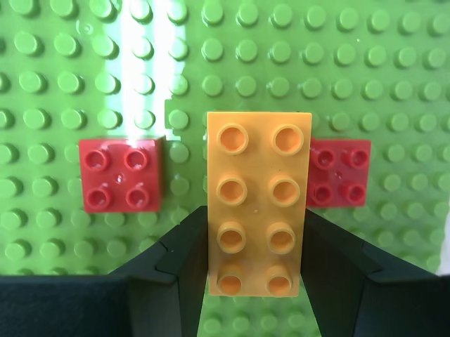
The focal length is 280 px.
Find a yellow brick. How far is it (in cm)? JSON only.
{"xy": [257, 199], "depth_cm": 8.9}
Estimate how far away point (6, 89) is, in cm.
12.5
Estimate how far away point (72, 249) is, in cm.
14.4
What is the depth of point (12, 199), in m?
0.135
